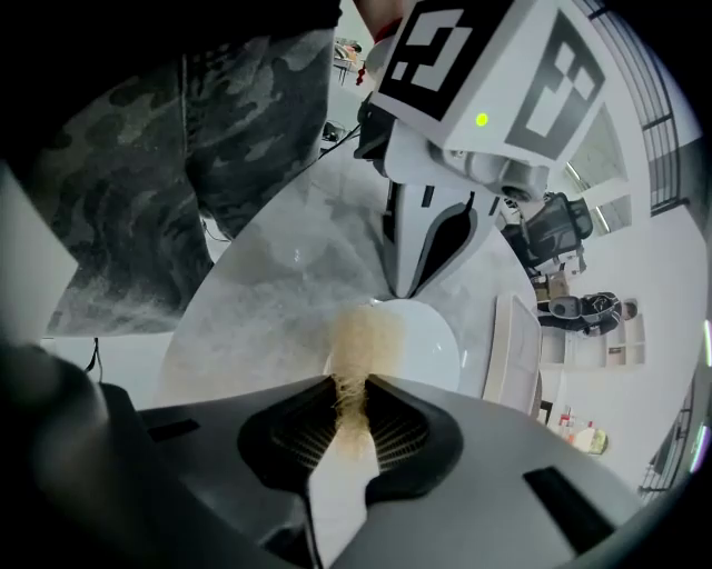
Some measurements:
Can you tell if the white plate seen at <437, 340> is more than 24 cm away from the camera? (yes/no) no
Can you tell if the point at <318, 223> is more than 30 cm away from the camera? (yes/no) no
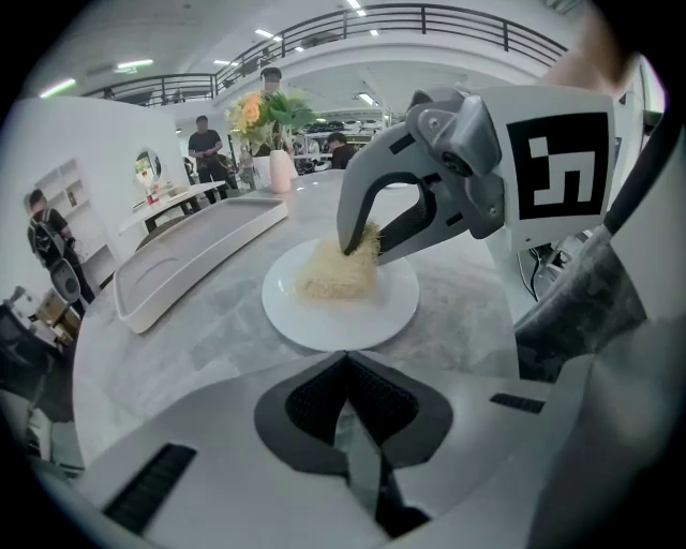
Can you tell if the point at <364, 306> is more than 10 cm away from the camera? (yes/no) yes
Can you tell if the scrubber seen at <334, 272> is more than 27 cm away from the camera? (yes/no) no
